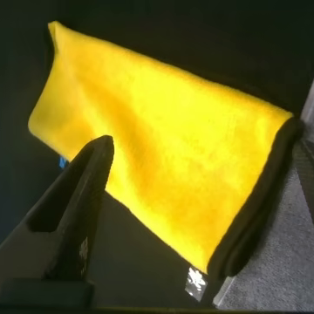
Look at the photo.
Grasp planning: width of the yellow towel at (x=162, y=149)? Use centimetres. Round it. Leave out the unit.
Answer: 13
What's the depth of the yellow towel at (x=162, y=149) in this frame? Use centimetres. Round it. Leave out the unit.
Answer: 25
